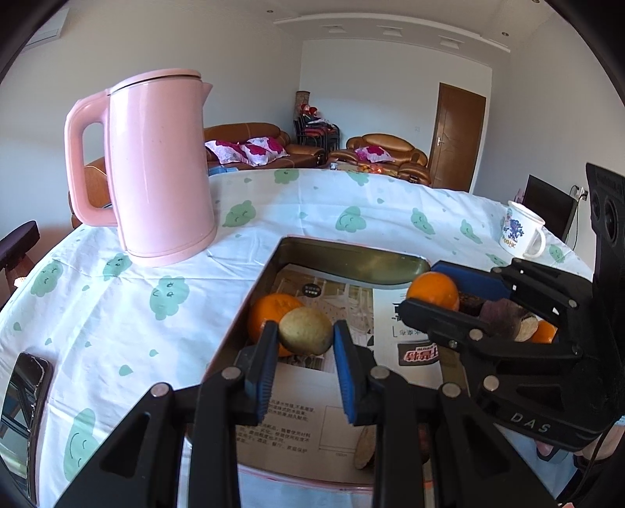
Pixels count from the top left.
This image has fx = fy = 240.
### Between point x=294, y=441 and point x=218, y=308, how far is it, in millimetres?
135 mm

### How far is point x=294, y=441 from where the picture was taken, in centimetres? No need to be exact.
12 cm

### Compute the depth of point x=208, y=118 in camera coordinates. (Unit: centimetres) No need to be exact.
234 cm

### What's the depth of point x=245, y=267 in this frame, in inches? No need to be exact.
10 in

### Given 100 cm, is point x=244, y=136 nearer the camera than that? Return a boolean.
false

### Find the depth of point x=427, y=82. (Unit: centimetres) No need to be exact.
276 cm

